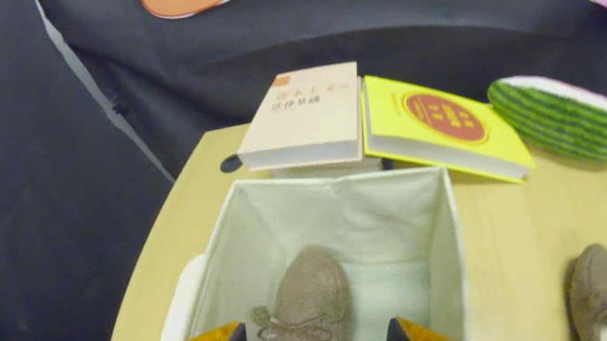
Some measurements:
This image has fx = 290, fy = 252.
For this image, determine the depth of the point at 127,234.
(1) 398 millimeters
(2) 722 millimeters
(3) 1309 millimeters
2
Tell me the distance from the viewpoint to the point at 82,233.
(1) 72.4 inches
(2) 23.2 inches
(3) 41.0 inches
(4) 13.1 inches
2
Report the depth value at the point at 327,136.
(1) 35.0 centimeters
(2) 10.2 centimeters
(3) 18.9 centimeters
1
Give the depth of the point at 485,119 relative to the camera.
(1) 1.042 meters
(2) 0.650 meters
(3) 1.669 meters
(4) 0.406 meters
4
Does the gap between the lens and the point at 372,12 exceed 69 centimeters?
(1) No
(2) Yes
1
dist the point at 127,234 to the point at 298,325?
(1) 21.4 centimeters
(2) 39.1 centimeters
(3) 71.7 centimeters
3
